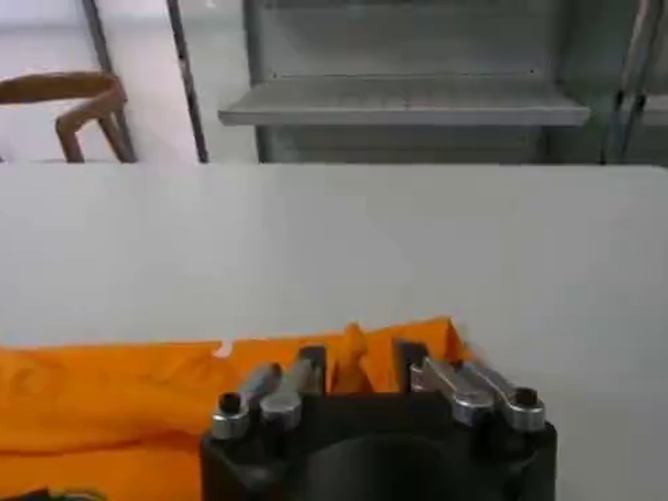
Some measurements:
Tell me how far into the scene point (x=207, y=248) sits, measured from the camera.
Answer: Roughly 16.7 inches.
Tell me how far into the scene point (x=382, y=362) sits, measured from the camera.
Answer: Roughly 10.8 inches.
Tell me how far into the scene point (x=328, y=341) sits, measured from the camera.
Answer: Roughly 11.6 inches.
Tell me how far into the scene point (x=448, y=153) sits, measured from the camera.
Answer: Roughly 56.5 inches.
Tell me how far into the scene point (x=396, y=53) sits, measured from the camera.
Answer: Roughly 53.6 inches.
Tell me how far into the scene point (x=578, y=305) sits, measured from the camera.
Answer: Roughly 12.6 inches.
